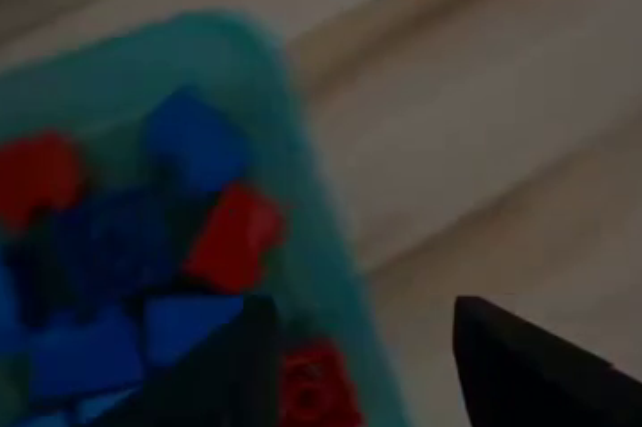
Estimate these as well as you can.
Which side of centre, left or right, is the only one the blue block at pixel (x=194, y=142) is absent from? right
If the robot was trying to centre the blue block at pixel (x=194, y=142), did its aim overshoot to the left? no
